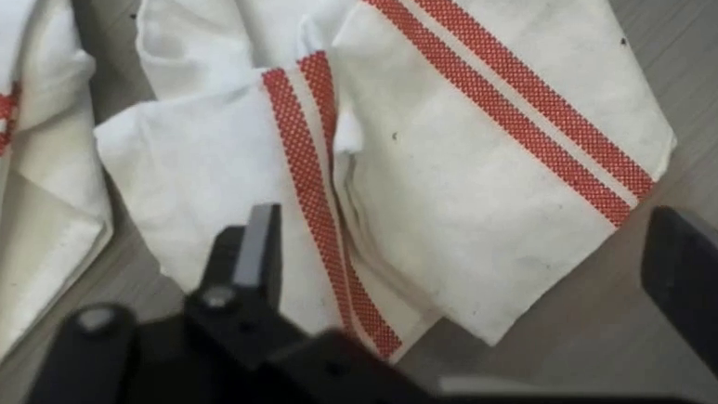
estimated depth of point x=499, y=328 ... 10.8 in
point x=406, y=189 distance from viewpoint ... 10.0 in
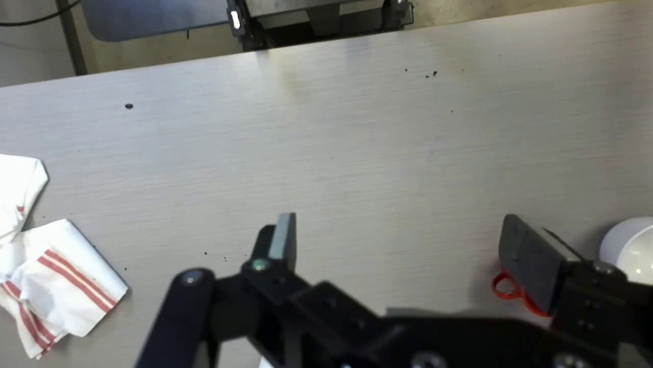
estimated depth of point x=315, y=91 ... 21.2 in
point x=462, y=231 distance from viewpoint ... 22.9 in
